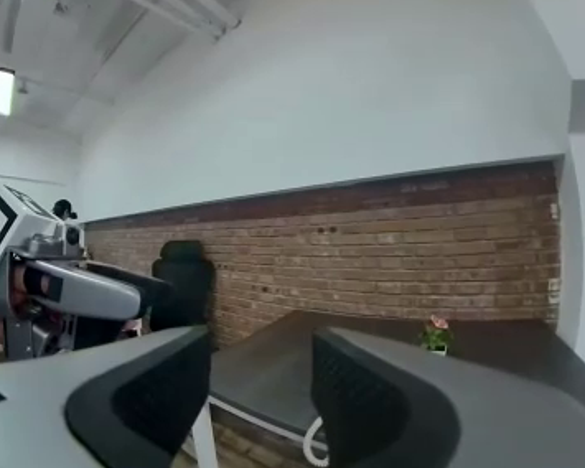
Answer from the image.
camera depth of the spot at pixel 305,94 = 123.8 cm
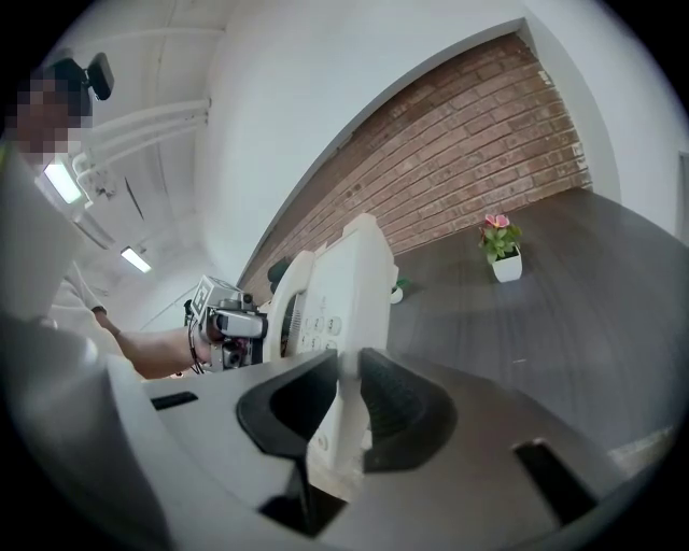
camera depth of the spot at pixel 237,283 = 314.4 cm
